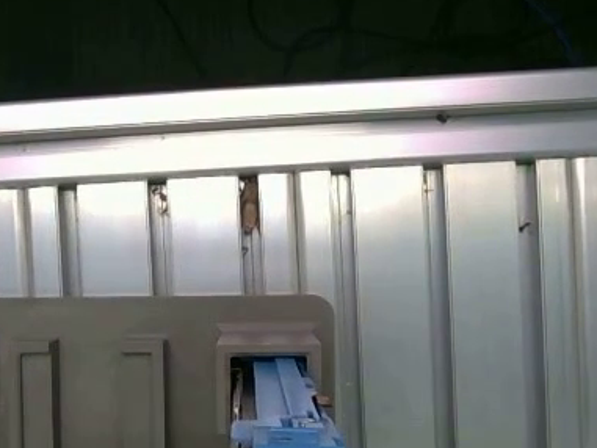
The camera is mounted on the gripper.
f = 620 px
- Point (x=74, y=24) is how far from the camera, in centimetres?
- Estimated at 110.3 centimetres.
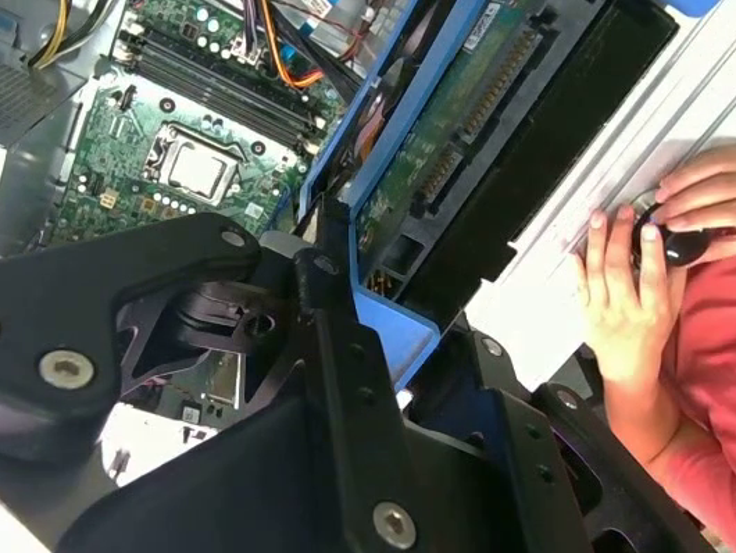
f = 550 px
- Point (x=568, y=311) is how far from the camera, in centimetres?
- Estimated at 60.4 centimetres.
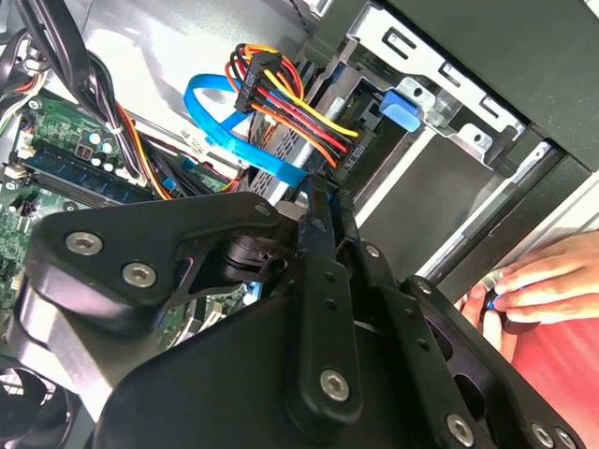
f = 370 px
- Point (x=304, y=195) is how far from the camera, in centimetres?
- Estimated at 16.1 centimetres.
